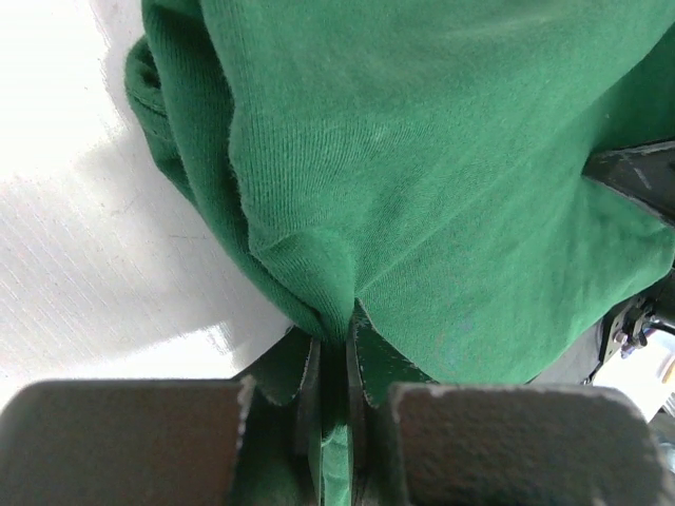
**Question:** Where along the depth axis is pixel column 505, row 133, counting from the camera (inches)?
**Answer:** 6.2 in

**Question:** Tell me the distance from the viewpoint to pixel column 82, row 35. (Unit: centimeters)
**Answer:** 9.2 cm

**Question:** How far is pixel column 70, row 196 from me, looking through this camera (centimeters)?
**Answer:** 10.2 cm

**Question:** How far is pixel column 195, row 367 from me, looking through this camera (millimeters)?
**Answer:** 138 mm

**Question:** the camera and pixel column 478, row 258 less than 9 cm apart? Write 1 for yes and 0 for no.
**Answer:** 0

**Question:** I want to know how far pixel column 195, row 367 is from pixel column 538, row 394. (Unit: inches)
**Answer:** 4.9 in

